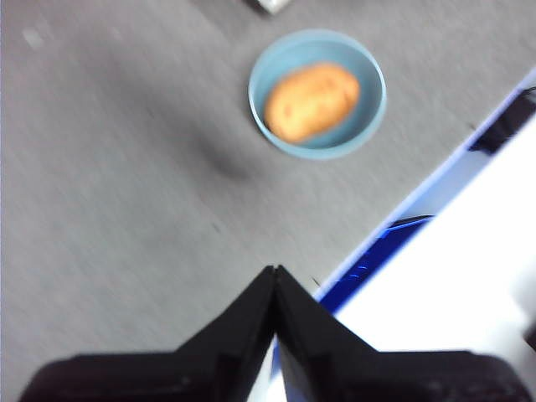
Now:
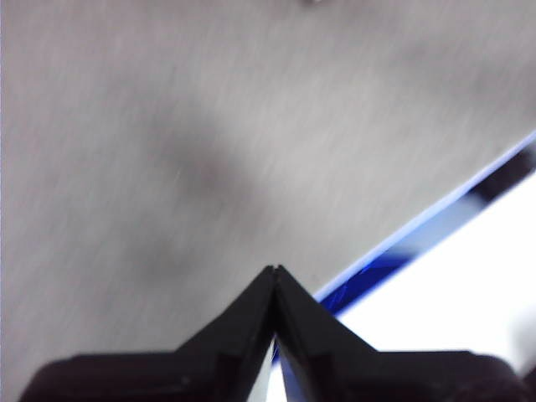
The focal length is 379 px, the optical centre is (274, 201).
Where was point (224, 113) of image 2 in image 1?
[209, 130]
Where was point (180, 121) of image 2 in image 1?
[169, 145]
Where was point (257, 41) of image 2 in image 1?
[228, 54]
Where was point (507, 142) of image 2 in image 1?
[486, 109]
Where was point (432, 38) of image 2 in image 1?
[397, 17]
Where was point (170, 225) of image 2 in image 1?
[176, 245]
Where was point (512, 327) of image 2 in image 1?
[513, 288]
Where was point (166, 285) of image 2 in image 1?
[182, 300]
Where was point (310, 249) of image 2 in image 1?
[309, 246]
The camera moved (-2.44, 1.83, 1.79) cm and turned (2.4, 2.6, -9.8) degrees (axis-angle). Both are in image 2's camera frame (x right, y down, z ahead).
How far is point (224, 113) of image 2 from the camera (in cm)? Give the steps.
Match in image 1: (209, 130)
Lens distortion: small
Without the rotation = (209, 130) rotated by (-2.4, -2.6, 9.8) degrees = (204, 134)
Parallax in y = 134 - 113 = 21 px
Pixels from centre = 134 - 201 = -67 px
Depth = (focal length · move down - pixels from centre · move ahead) / parallax = (379 · 1.83 - (-67) · 1.79) / 21 = (693.57 - (-119.93)) / 21 = 813.5 / 21 = 38.7 cm
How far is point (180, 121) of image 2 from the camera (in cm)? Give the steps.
Match in image 1: (169, 145)
Lens distortion: small
Without the rotation = (169, 145) rotated by (-2.4, -2.6, 9.8) degrees = (161, 142)
Parallax in y = 142 - 121 = 21 px
Pixels from centre = 142 - 201 = -59 px
Depth = (focal length · move down - pixels from centre · move ahead) / parallax = (379 · 1.83 - (-59) · 1.79) / 21 = (693.57 - (-105.61)) / 21 = 799.18 / 21 = 38.1 cm
